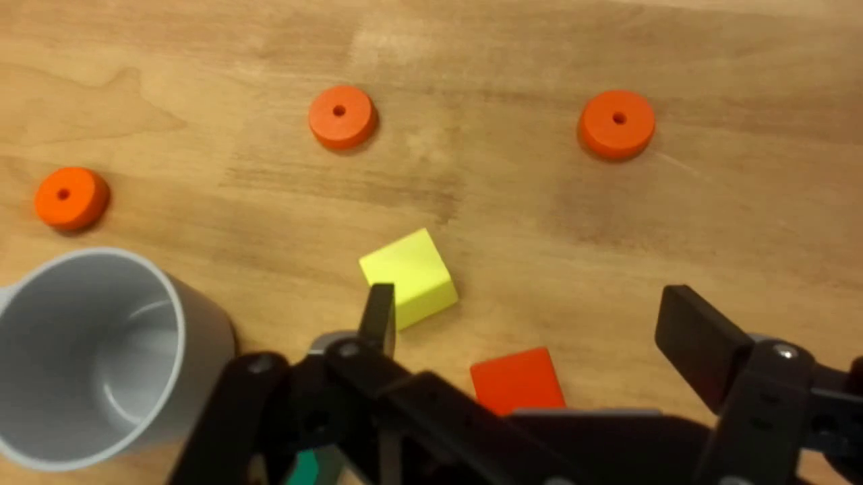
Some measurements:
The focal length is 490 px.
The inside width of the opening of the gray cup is 7.9 cm.
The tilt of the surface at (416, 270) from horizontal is 2 deg.
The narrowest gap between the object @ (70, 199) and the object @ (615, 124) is 25.8 cm.
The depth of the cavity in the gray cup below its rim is 5.7 cm.
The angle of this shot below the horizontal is 71 deg.
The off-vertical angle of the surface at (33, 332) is 5 deg.
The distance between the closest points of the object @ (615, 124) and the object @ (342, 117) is 10.7 cm.
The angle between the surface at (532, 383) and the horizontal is 1 deg.
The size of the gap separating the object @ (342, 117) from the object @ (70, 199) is 11.8 cm.
